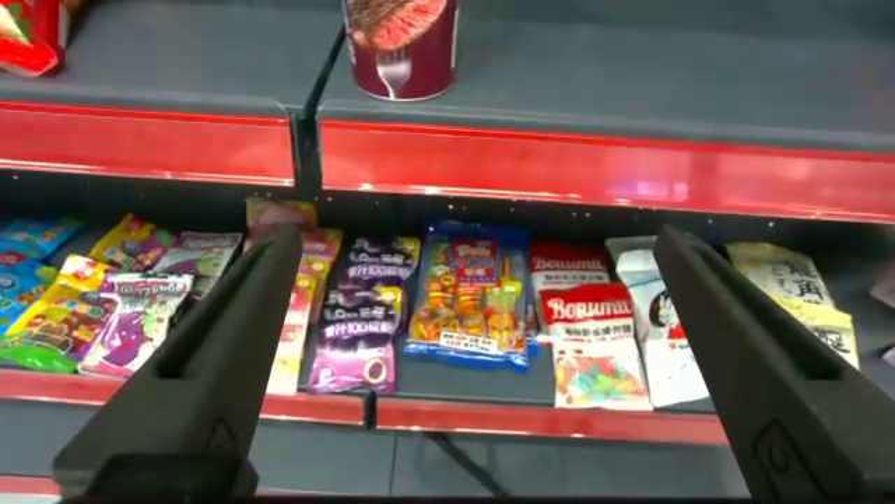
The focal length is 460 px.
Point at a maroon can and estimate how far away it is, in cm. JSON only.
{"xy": [402, 30], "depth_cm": 23.9}
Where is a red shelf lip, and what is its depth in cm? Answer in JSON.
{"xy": [402, 413], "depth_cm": 57.3}
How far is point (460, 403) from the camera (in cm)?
56.9
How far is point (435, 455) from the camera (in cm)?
89.0
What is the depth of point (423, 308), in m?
0.614
